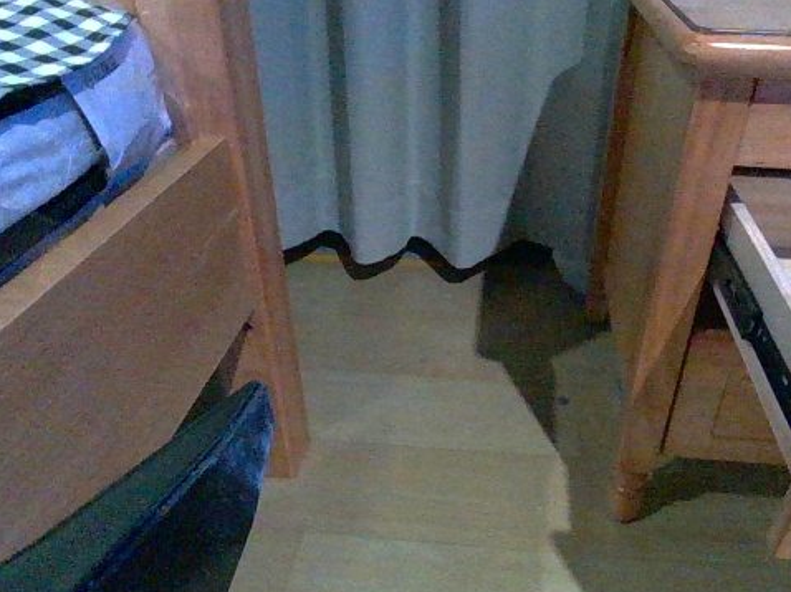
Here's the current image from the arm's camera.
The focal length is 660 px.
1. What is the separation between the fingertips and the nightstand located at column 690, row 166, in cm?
The straight-line distance between the gripper tips and the nightstand located at column 690, row 166 is 39.9cm.
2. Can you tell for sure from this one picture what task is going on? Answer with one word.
No
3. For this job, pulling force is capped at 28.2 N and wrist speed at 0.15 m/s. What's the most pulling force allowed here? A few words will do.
28.2 N at most
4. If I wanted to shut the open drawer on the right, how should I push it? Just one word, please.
Gently
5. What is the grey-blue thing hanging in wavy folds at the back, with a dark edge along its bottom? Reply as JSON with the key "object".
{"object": "curtain"}
